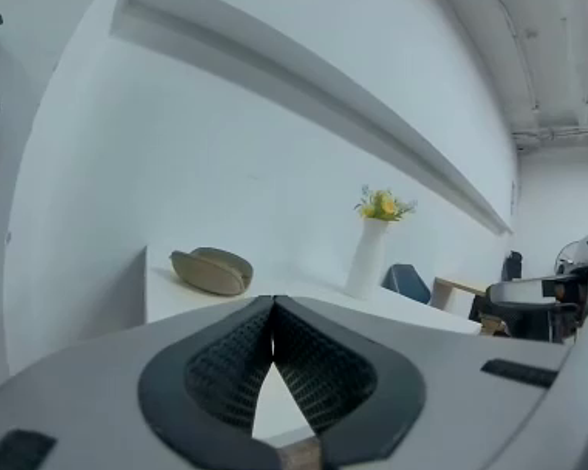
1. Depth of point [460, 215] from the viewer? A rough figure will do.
About 199 cm.
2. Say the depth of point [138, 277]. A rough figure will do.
63 cm from the camera.
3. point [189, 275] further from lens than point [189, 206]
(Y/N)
N.
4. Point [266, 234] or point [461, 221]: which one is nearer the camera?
Should be point [266, 234].
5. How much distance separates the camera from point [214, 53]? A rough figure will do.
It's 59 cm away.
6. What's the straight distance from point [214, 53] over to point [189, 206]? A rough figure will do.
I get 53 cm.
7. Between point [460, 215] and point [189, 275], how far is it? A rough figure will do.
Estimated: 236 cm.
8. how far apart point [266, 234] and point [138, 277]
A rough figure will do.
About 45 cm, straight-line.
